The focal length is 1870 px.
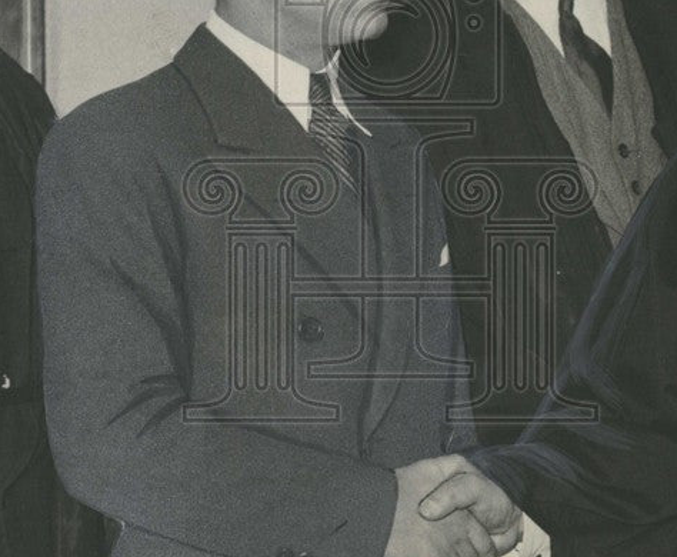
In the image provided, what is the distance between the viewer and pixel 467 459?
3.94 m

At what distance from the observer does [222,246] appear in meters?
3.90

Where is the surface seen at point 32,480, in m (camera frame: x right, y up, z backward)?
(-0.65, -0.43, -4.00)

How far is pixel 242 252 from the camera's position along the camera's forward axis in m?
3.91

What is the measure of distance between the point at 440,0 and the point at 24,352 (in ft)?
3.79

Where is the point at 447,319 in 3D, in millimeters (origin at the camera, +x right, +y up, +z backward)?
(230, -86, -3940)

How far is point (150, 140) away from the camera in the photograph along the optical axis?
154 inches

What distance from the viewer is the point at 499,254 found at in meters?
3.95

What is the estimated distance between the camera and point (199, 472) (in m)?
3.88

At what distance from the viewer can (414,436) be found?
3929mm

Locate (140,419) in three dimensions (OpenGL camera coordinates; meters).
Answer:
(-0.41, -0.29, -3.91)

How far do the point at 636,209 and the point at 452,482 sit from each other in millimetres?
695

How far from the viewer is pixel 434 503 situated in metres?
3.92

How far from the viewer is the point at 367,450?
3.91m

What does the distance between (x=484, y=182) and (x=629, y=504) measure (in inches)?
29.5

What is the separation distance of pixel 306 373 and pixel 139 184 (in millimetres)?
525

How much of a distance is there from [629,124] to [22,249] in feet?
4.33

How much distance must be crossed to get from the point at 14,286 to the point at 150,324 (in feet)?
1.08
